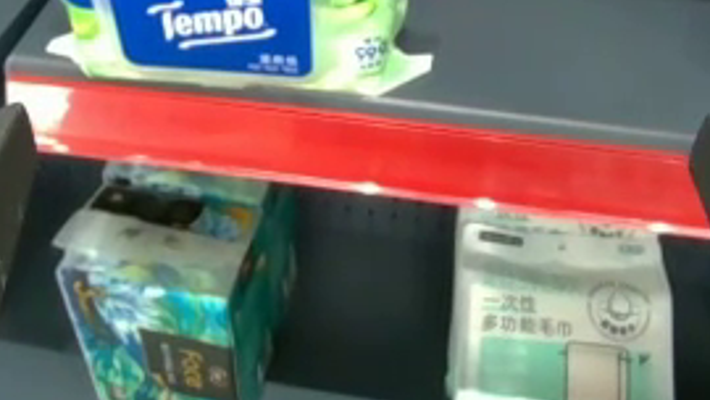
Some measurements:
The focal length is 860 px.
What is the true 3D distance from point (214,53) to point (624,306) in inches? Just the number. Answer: 18.2
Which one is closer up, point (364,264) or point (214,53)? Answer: point (214,53)
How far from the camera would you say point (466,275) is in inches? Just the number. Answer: 29.6
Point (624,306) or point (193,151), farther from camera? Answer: point (624,306)
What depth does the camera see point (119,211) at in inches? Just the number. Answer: 24.9
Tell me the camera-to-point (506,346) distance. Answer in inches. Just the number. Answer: 28.2
